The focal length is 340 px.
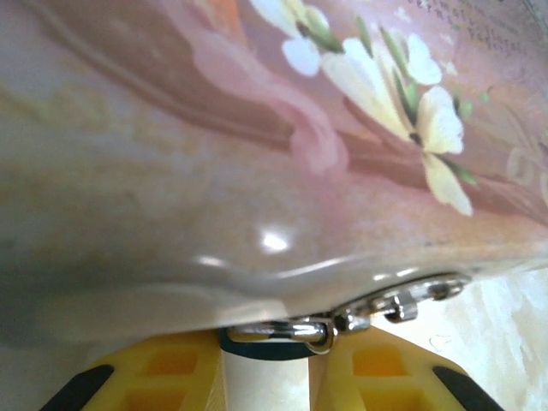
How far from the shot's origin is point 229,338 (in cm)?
7.2

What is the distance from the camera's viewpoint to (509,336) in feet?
0.620

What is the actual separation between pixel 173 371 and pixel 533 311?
238mm

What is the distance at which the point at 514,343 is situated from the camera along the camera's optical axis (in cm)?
18.9

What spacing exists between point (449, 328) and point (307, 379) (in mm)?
127

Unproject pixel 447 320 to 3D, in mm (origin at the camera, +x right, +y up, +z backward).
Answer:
(89, -56, -166)

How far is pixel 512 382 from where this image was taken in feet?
0.578

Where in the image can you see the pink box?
(214,154)

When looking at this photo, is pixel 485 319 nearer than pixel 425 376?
No

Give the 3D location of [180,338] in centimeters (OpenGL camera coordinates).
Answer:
(-2.0, -2.9, -7.5)

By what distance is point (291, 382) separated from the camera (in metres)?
0.114

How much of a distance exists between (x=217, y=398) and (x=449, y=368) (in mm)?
44

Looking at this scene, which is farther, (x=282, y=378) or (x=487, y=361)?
(x=487, y=361)

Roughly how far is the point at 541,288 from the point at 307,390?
23.8cm

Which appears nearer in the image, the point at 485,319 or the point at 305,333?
the point at 305,333

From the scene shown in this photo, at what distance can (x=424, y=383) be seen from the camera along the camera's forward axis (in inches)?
2.31

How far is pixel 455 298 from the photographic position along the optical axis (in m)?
0.175

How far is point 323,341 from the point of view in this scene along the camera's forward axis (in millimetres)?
72

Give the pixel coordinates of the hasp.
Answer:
(402,301)
